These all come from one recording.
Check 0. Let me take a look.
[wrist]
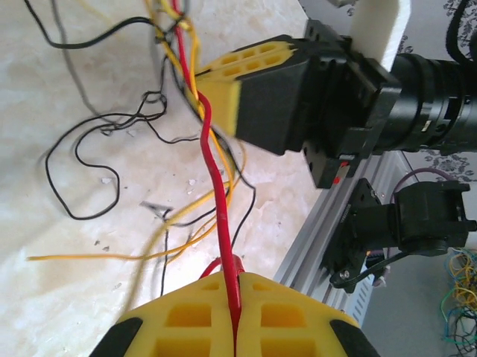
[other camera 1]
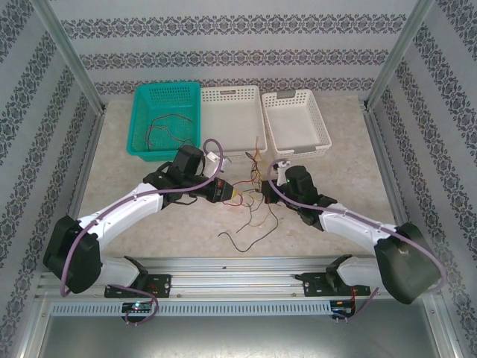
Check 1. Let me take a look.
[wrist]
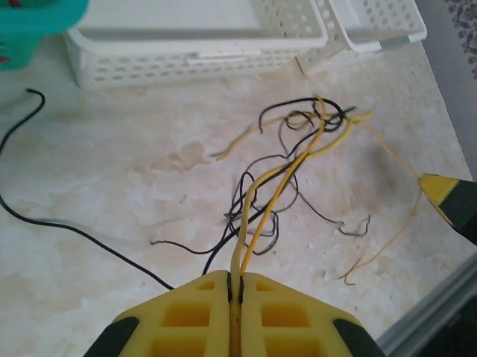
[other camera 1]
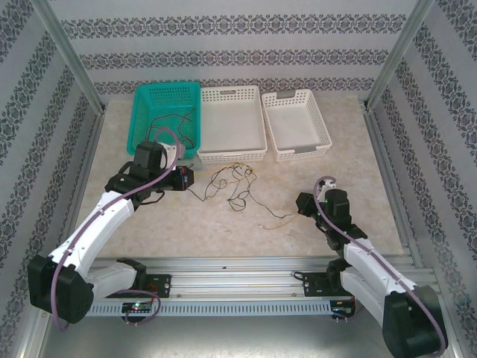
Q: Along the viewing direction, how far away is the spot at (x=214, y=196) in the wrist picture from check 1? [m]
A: About 0.30 metres from the camera.
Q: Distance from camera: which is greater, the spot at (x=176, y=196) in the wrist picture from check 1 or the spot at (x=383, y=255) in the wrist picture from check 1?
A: The farther one is the spot at (x=383, y=255) in the wrist picture from check 1.
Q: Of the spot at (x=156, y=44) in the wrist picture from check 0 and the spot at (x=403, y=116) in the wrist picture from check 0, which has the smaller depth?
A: The spot at (x=403, y=116) in the wrist picture from check 0.
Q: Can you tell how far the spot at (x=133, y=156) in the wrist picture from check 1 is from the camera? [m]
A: The depth is 0.27 metres.
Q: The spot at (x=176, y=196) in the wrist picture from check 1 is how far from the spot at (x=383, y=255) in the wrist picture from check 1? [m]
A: They're about 0.30 metres apart.
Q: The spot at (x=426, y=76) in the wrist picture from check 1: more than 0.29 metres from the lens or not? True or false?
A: true
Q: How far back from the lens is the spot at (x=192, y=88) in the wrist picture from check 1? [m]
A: Somewhere near 0.32 metres.
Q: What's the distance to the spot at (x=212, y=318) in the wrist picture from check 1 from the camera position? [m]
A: I'd say 0.06 metres.
